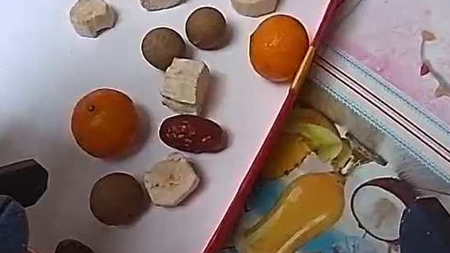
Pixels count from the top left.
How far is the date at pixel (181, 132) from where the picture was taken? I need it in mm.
Approx. 235 mm
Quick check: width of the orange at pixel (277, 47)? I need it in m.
Approx. 0.028 m
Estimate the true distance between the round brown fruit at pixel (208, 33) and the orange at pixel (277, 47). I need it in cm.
Approx. 4.3 cm
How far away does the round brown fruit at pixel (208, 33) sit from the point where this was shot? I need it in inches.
Approx. 10.4 in
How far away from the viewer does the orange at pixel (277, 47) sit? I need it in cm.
Approx. 23.7 cm
